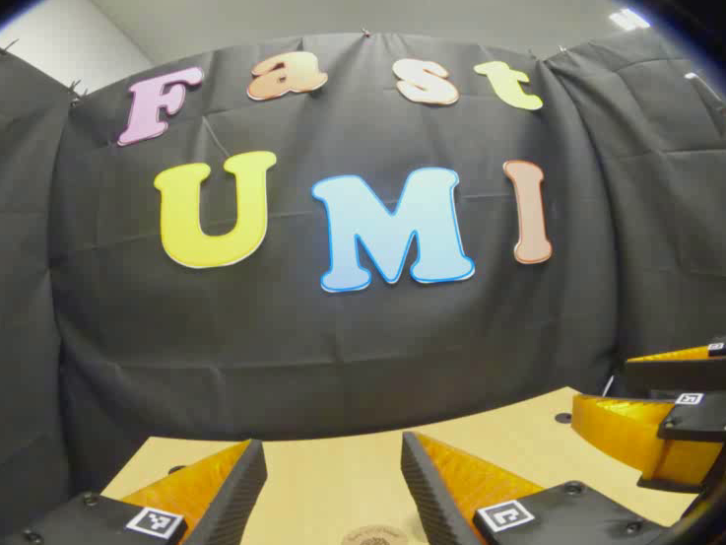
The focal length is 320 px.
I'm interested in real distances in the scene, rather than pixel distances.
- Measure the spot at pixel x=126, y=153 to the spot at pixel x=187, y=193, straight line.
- The distance is about 355 millimetres.
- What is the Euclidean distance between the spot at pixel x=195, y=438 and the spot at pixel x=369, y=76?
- approx 1424 millimetres
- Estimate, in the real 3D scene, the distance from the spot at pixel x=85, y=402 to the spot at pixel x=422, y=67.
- Around 1778 millimetres.
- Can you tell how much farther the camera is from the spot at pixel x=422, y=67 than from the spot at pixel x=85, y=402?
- 274 millimetres behind.
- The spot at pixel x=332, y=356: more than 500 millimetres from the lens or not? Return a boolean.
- True
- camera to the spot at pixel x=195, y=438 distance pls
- Somewhere near 694 millimetres.
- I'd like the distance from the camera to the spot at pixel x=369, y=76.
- 876 millimetres, roughly.
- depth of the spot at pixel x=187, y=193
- 745 millimetres from the camera.
